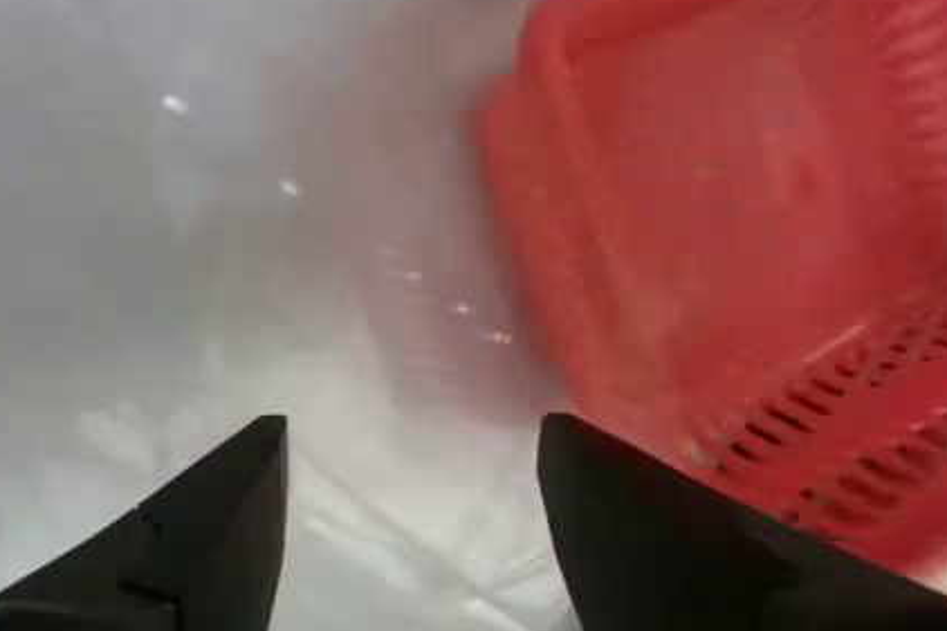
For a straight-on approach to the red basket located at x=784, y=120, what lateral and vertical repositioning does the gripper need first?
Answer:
right: 9cm and up: 4cm
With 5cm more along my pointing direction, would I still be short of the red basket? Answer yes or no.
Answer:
yes
